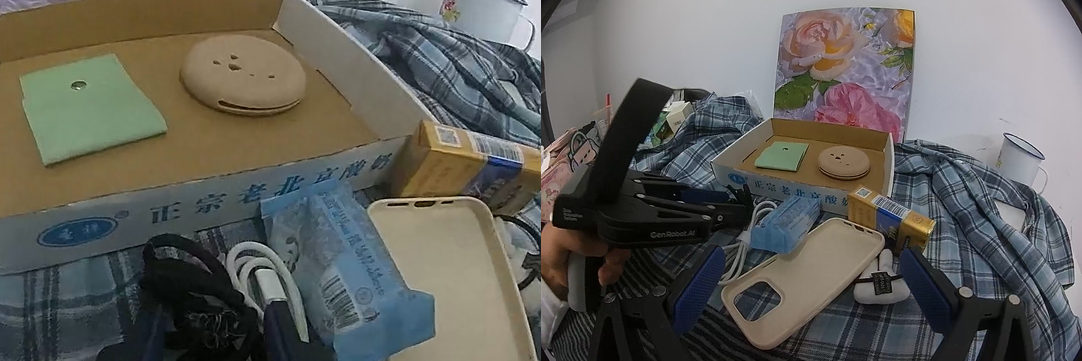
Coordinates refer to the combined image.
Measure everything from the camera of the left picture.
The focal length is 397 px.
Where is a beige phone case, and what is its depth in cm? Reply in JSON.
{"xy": [460, 330], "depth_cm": 13.9}
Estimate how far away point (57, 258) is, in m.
0.154
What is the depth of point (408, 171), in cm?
17.7
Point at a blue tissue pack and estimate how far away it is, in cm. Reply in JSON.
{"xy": [351, 284], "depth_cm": 12.7}
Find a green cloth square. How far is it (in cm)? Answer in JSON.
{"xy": [89, 107], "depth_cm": 21.5}
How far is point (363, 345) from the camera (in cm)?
12.2
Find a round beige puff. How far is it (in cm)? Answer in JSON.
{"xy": [244, 76], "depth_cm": 23.8}
